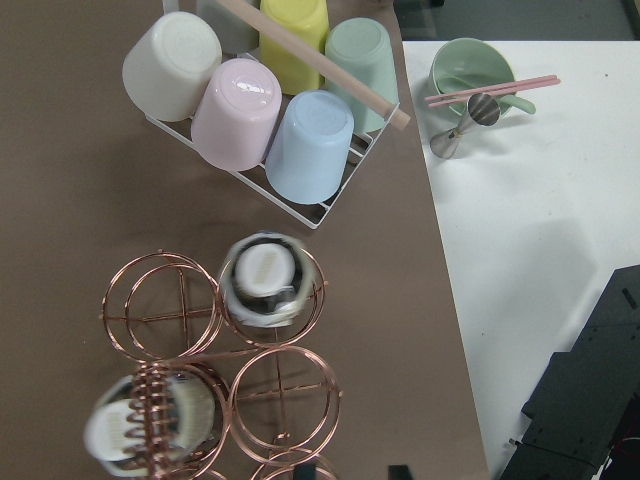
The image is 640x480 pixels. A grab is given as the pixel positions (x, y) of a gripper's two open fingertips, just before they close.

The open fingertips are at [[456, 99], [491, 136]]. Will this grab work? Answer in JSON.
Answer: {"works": true}

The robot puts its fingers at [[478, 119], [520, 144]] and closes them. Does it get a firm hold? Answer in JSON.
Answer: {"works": false, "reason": "finger_hits_object"}

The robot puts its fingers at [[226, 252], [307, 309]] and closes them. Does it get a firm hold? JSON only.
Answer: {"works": true}

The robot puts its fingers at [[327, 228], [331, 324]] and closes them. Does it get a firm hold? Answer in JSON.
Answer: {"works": false, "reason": "misses"}

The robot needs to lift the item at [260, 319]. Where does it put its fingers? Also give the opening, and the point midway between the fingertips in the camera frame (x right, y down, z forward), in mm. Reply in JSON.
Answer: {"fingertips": [[225, 252], [308, 308]], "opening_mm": 90, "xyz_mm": [-48, 34, 416]}

